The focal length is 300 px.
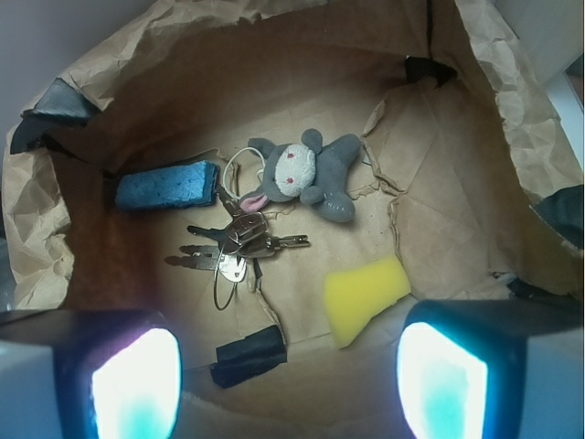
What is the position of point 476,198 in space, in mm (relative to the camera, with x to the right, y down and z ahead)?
(134, -17, 197)

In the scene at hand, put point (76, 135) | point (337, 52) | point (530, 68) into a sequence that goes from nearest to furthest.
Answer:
point (530, 68)
point (76, 135)
point (337, 52)

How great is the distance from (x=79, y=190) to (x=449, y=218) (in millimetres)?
239

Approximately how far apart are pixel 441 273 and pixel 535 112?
0.407 feet

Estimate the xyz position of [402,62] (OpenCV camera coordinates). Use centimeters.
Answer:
(8.8, -11.4, 20.7)

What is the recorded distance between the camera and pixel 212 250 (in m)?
0.216

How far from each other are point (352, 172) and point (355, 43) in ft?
0.271

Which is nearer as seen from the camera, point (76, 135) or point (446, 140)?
point (76, 135)

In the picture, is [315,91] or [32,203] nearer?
[32,203]

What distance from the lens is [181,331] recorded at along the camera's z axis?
21.4 cm

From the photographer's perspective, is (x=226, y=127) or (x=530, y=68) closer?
(x=530, y=68)

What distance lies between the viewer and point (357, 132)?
21.6cm

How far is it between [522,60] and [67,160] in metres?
0.217

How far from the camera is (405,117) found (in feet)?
0.695

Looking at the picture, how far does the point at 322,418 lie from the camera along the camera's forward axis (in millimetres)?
195

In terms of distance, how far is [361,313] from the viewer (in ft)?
0.592

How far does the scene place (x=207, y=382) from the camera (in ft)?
0.682

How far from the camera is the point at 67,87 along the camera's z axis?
4.93 inches

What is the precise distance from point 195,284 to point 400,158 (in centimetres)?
17.3

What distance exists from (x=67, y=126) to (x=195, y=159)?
0.347 feet

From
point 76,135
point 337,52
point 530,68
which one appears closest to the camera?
point 530,68

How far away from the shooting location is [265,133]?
225 millimetres

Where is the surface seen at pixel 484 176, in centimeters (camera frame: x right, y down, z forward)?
(13.6, -3.1, 19.2)
